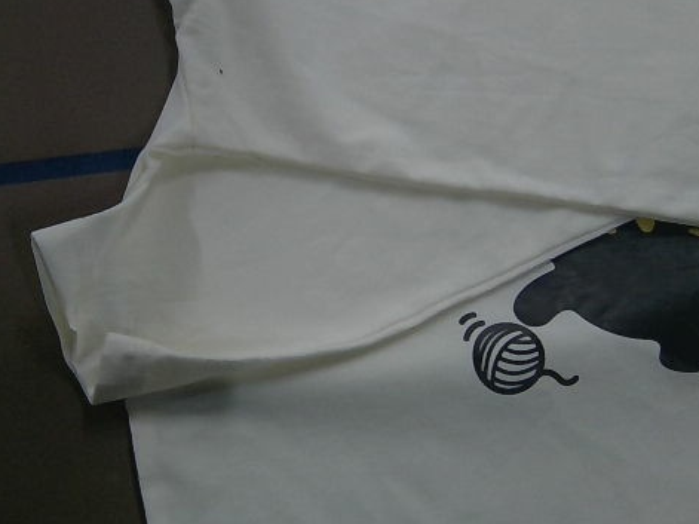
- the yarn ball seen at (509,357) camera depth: 30 cm
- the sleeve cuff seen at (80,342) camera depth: 28 cm
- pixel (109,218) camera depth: 30 cm
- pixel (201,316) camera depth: 29 cm
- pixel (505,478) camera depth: 29 cm
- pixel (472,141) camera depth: 32 cm
